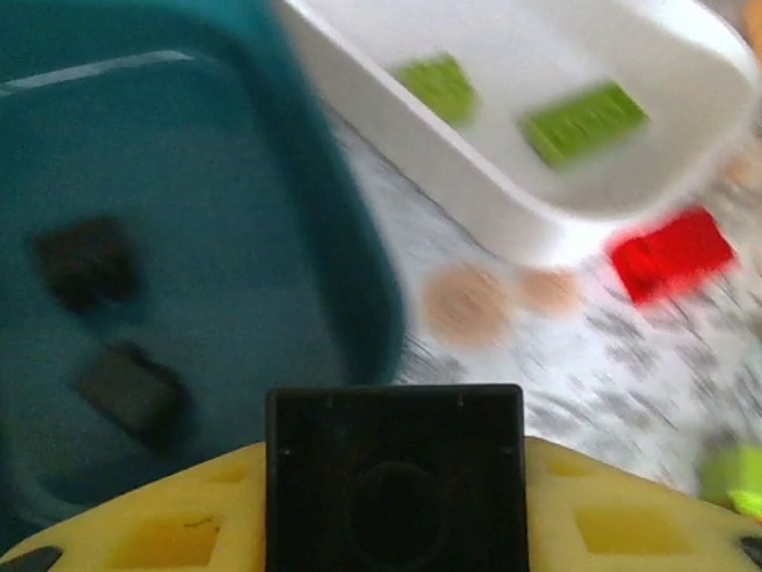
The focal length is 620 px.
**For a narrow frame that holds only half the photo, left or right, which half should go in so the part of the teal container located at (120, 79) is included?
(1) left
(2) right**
1

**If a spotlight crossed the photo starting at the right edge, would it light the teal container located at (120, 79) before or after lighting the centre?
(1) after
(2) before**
1

